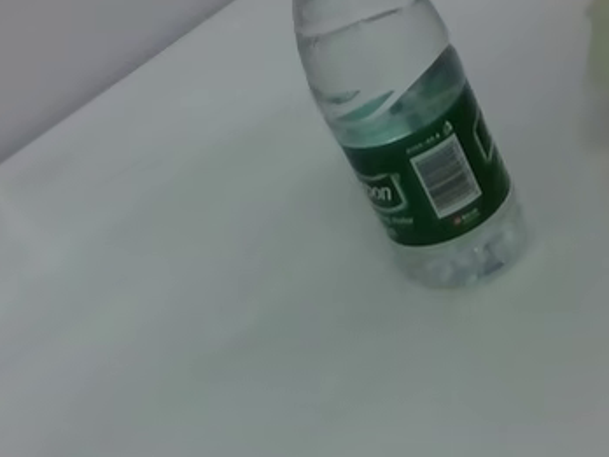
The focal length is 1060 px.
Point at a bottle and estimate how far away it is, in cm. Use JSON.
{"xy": [384, 74], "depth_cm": 40.9}
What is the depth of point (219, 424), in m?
0.471
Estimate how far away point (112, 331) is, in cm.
58.0
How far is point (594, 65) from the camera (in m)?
0.485
